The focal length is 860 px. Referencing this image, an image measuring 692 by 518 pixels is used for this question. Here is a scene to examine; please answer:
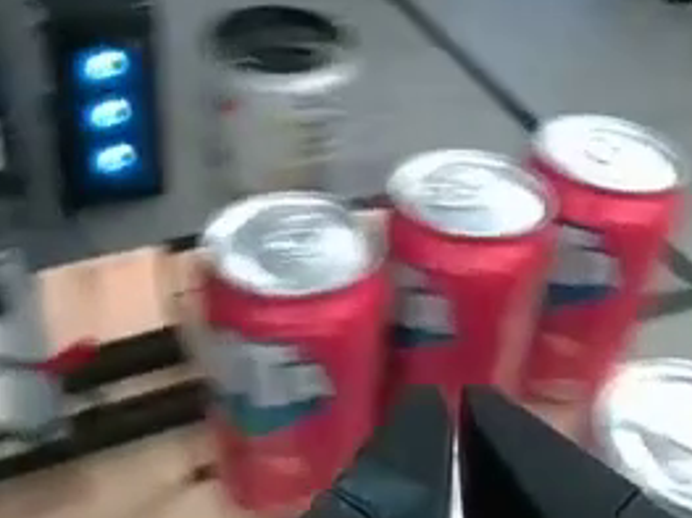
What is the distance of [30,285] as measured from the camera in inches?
24.68

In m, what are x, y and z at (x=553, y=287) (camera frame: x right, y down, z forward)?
(0.084, 0.012, 0.340)

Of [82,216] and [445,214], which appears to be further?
[82,216]

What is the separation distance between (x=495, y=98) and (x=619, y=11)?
2.775 ft

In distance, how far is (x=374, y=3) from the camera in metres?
3.03

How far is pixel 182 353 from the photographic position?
582 mm

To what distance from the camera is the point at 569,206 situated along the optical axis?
0.32 meters

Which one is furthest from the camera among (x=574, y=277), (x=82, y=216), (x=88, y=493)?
(x=82, y=216)

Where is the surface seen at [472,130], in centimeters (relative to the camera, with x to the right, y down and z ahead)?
(36.0, -36.4, 242.2)

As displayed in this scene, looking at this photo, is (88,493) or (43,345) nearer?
(88,493)

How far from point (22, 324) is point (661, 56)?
264.6cm

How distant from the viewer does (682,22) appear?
3.02m

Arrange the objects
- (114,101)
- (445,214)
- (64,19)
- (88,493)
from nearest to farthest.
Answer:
(445,214) → (88,493) → (64,19) → (114,101)

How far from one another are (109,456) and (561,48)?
2583 mm

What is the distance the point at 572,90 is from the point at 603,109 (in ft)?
0.42

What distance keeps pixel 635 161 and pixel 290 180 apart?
0.443 feet

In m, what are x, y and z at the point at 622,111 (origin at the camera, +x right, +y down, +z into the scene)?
(0.825, -0.438, 2.521)

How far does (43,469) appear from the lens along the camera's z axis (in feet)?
1.72

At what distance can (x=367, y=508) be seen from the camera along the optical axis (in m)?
0.07

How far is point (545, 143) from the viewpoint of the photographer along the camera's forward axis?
33.8 cm

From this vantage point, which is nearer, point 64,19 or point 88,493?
point 88,493

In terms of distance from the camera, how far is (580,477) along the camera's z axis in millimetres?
77

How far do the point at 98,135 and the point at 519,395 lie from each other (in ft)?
5.58
